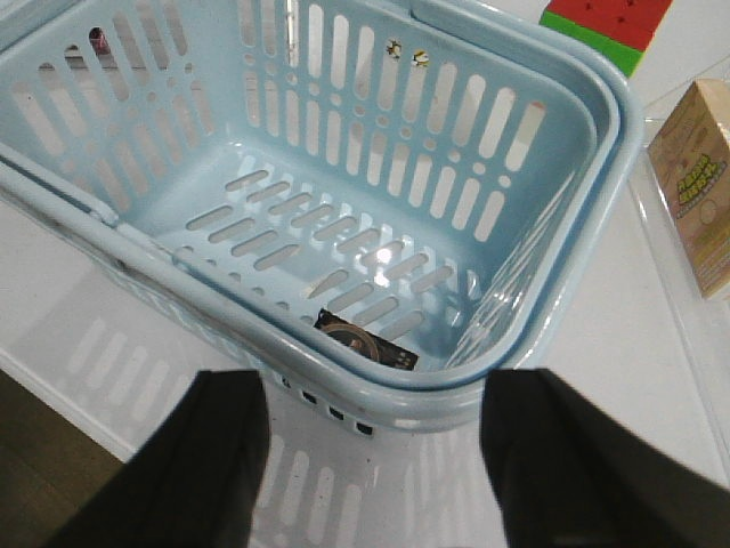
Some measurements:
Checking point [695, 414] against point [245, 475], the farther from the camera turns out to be point [695, 414].
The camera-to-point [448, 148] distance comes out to 0.376 metres.
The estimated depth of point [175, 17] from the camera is 0.374 metres.
